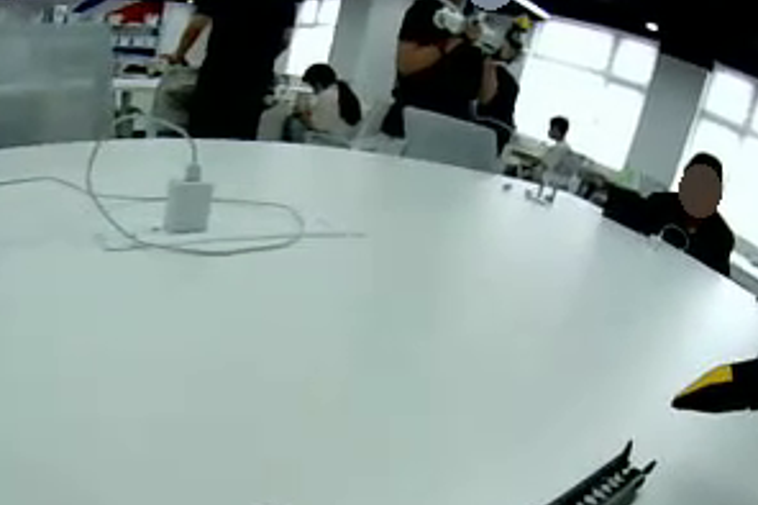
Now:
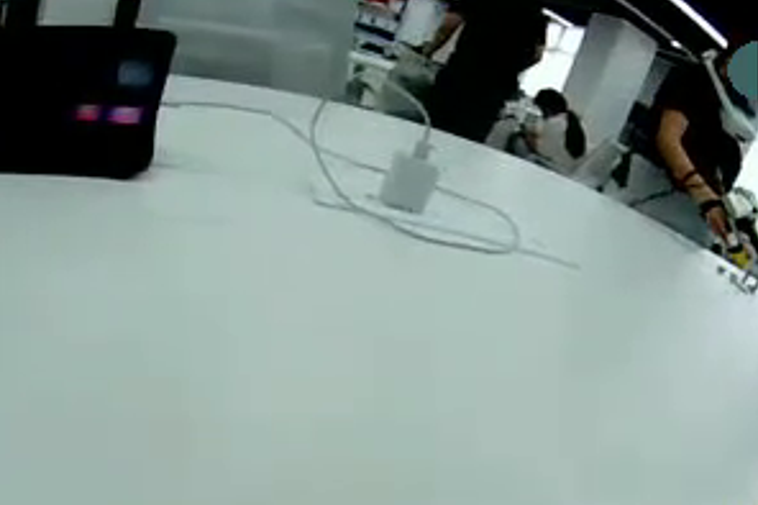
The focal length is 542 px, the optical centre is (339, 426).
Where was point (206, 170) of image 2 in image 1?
[1, 248]
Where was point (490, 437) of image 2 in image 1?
[314, 415]
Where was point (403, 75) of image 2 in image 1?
[168, 89]
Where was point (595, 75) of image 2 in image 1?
[358, 39]
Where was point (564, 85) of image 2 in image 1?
[330, 56]
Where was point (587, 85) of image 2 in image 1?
[352, 50]
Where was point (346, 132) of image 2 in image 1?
[122, 170]
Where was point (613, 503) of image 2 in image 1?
[444, 437]
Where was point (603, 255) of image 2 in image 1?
[390, 214]
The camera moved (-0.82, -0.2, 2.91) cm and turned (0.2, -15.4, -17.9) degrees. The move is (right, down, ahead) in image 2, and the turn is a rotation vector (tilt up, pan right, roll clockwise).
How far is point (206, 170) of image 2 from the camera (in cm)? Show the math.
In image 1: (1, 248)
Lens distortion: too large to triangulate
Depth ~ 43.7 cm
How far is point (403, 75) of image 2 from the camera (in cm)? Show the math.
In image 1: (168, 89)
Lens distortion: too large to triangulate
Depth ~ 248.9 cm
